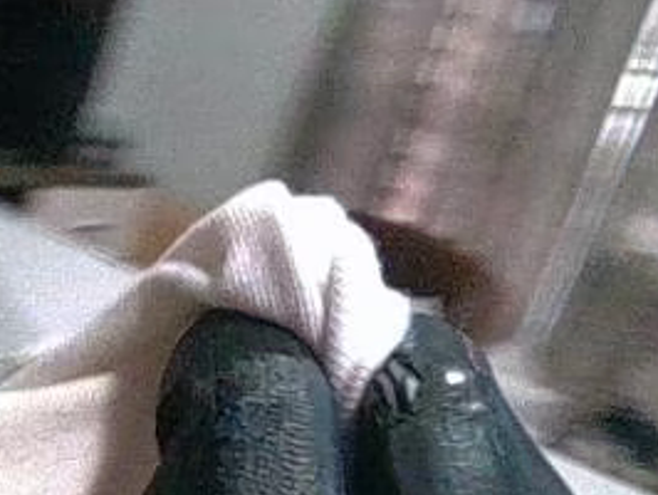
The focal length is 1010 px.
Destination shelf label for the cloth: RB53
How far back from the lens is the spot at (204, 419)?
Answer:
The spot at (204, 419) lies at roughly 6.8 centimetres from the camera.
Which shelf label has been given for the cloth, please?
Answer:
RB53
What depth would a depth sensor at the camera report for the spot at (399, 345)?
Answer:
The range from the camera to the spot at (399, 345) is 8.1 centimetres.
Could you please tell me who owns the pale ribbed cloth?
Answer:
I'm sorry, but I can't tell from the photo who owns the cloth.
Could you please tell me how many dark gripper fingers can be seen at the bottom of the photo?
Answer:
There are two dark gripper fingers.
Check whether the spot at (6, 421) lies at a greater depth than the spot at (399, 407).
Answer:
yes
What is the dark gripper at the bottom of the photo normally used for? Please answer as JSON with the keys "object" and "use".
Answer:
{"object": "gripper", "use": "grasping and holding things"}
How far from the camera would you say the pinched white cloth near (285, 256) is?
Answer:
The z-distance from the camera to the pinched white cloth near (285, 256) is 8.5 centimetres.
